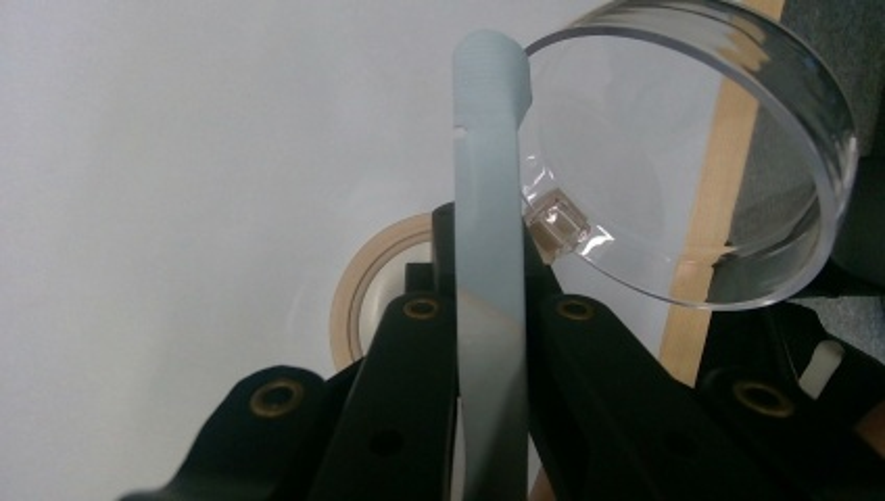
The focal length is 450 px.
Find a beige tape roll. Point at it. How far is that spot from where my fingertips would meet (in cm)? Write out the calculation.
Where the fingertips would meet: at (482, 258), depth ≈ 11.2 cm
Beige tape roll: at (408, 234), depth ≈ 15.5 cm
Ahead = object depth - fingertip depth = 15.5 - 11.2 = 4.3 cm
Right of the fingertips ≈ -2.2 cm
Down from the fingertips ≈ -0.7 cm
Distance = sqrt(ahead^2 + right^2 + down^2) = sqrt(4.3^2 + (-2.2)^2 + (-0.7)^2) = 4.9 cm
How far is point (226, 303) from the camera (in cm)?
23.9
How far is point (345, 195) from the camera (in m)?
0.249
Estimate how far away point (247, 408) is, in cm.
6.0
